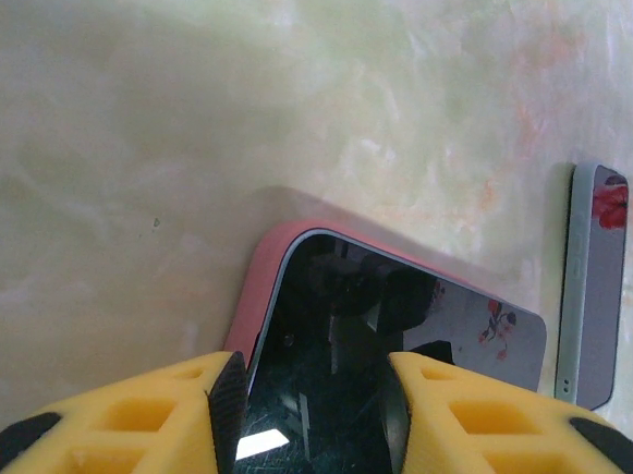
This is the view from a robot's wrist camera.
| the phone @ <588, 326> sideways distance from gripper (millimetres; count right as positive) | 158 |
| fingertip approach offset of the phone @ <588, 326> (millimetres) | 115 |
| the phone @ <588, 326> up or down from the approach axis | down |
